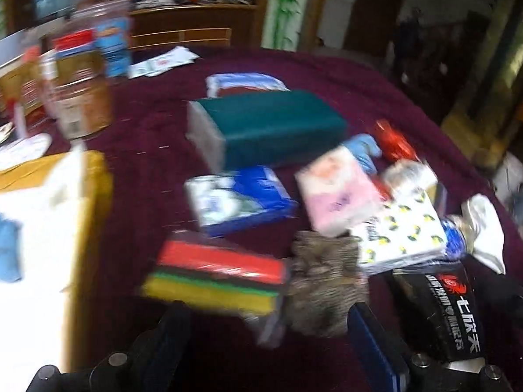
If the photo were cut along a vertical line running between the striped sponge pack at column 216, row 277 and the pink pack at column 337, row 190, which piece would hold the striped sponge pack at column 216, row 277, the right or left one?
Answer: left
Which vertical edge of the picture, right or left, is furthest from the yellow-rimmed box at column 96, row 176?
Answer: right
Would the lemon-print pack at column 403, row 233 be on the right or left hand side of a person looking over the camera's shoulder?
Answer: right
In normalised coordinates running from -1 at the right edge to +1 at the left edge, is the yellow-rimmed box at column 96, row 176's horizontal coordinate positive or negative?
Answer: positive
